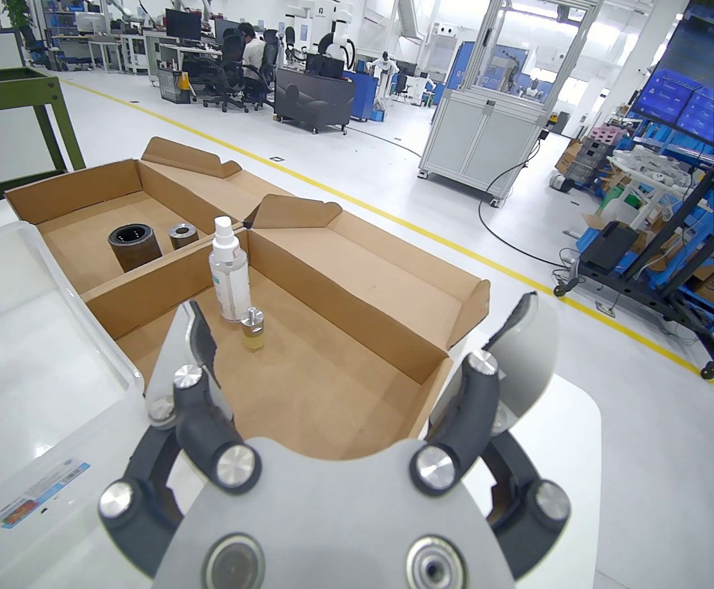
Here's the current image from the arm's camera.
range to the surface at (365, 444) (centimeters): 27
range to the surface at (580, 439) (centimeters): 32
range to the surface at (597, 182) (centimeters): 343
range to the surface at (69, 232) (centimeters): 42
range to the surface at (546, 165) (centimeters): 437
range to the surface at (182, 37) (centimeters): 330
